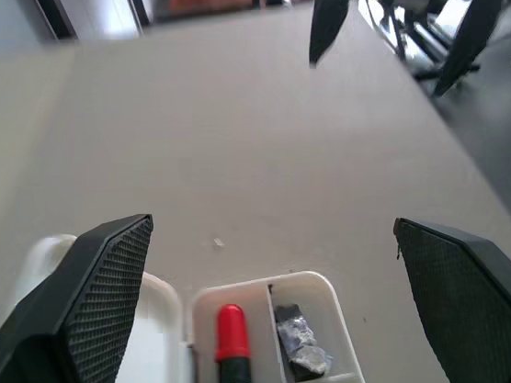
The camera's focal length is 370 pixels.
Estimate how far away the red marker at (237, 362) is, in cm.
20.3
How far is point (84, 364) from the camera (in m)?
0.063
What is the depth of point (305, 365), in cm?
19.8
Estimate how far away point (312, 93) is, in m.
0.393
